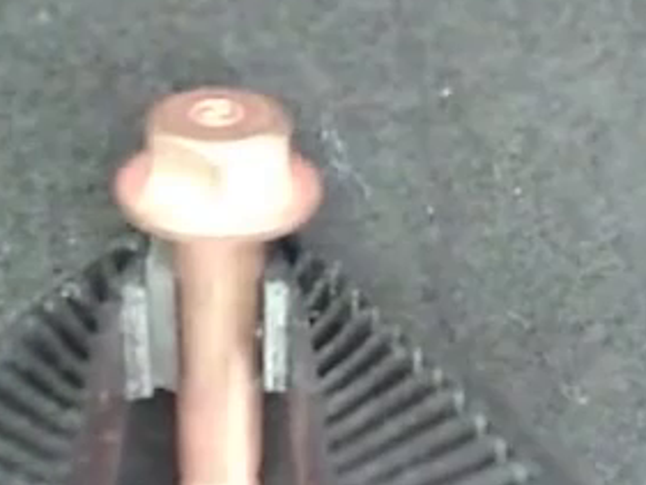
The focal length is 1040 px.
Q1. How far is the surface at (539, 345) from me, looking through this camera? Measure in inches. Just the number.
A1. 5.9

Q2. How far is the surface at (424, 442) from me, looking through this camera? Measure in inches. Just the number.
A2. 3.8

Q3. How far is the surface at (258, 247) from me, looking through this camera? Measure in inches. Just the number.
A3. 4.7

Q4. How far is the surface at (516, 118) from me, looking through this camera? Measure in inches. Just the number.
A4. 5.2

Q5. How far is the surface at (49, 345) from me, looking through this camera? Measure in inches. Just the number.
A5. 4.1

